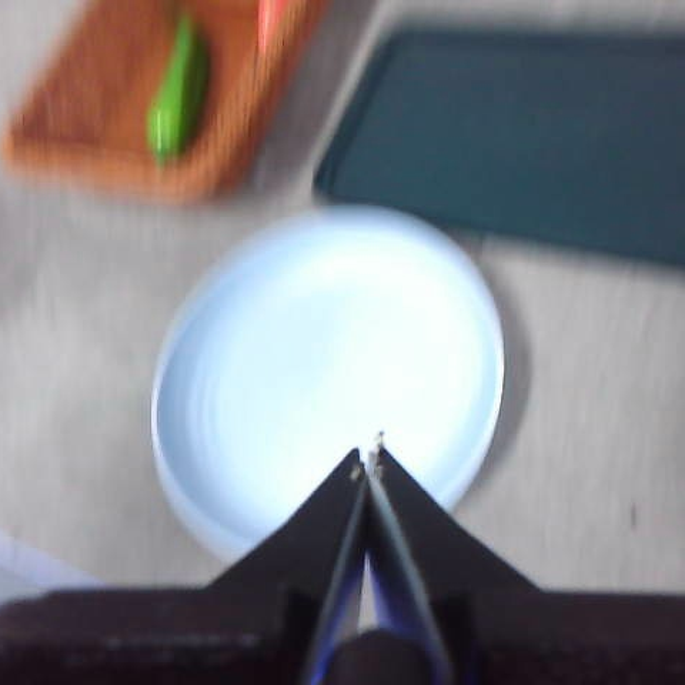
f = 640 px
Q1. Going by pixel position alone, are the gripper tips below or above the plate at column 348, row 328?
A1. In the 2D image, the gripper tips are below the plate at column 348, row 328.

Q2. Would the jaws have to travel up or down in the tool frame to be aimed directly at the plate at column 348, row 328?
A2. Move the gripper down.

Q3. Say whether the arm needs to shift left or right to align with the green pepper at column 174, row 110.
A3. My answer: left.

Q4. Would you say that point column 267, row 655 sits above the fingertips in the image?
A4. No.

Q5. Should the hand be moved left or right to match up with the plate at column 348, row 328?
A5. Going by the photo, left.

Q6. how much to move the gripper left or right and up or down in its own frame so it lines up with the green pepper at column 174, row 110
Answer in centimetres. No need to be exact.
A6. You'd move 13 cm left and 6 cm up.

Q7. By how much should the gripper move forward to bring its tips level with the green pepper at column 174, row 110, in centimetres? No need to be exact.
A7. About 36 cm, forward only.

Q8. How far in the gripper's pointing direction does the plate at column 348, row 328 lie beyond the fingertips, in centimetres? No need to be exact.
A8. About 25 cm, forward only.

